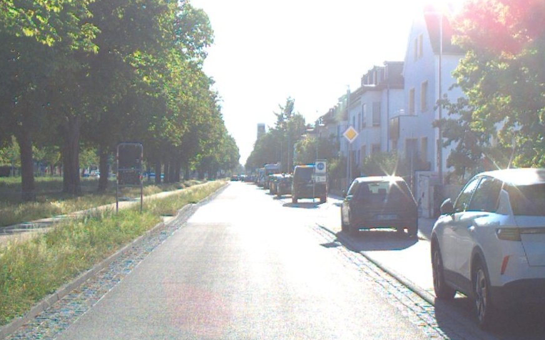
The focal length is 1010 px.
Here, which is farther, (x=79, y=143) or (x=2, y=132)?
(x=79, y=143)

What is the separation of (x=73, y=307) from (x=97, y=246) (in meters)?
5.74

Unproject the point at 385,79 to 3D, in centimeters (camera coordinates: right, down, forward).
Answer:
(797, -611, 7147)

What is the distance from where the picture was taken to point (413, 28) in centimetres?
5950

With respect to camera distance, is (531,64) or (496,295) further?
(531,64)

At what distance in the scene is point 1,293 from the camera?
37.0 ft

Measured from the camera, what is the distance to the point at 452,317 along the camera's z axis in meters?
11.8

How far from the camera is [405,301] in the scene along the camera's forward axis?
1325 centimetres

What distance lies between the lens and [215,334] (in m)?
10.1

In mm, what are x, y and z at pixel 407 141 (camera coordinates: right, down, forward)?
(7710, -1552, 58015)

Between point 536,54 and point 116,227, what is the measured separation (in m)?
10.7

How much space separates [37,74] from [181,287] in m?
22.0

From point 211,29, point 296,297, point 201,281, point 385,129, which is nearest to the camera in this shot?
point 296,297

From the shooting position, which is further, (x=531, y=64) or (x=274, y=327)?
(x=531, y=64)

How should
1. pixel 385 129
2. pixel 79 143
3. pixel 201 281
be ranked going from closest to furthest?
pixel 201 281, pixel 79 143, pixel 385 129

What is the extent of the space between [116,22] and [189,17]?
10.6m

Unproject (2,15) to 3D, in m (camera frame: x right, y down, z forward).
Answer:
(-6.34, -3.46, 23.68)

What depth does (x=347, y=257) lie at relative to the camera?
19.8 metres

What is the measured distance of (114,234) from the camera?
21.7 m

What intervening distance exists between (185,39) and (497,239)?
39106 mm

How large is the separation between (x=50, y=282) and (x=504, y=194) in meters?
6.02

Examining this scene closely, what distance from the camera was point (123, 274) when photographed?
52.8 feet

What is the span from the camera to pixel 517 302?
33.1 feet
